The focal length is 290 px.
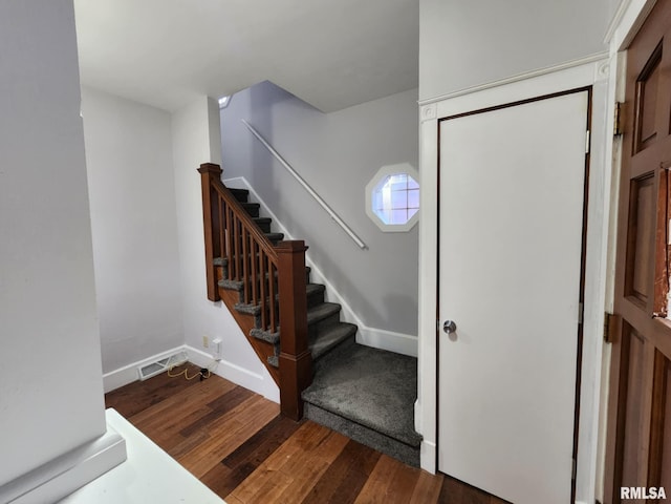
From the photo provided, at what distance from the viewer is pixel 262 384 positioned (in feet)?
7.53

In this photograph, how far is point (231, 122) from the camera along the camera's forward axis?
3617mm

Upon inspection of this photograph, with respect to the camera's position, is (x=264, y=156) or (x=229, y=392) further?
(x=264, y=156)

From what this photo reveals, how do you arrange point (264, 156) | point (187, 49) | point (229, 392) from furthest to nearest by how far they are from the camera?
point (264, 156) > point (229, 392) > point (187, 49)

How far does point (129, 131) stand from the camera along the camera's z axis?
97.7 inches

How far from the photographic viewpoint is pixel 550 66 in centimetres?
116

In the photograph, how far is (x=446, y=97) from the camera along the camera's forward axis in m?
1.38

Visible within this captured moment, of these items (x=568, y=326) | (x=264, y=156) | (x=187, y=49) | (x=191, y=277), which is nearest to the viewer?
(x=568, y=326)

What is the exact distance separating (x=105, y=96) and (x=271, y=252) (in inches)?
73.5

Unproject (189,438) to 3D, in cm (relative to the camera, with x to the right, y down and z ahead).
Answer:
(-93, 118, 186)

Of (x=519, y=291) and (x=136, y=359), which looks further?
(x=136, y=359)

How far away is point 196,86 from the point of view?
2.30 meters

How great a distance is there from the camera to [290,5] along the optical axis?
4.91ft

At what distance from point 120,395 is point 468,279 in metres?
2.72

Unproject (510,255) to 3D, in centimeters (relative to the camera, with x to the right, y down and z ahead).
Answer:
(77, 2, 130)

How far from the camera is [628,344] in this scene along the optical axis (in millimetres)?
968

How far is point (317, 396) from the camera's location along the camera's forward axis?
197 centimetres

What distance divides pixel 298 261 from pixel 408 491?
4.54 ft

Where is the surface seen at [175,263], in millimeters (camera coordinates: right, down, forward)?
(-1543, 106, 2834)

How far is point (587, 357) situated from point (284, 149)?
9.53ft

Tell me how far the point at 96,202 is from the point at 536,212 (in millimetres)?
2927

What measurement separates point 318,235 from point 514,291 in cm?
195

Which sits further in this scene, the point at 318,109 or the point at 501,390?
the point at 318,109
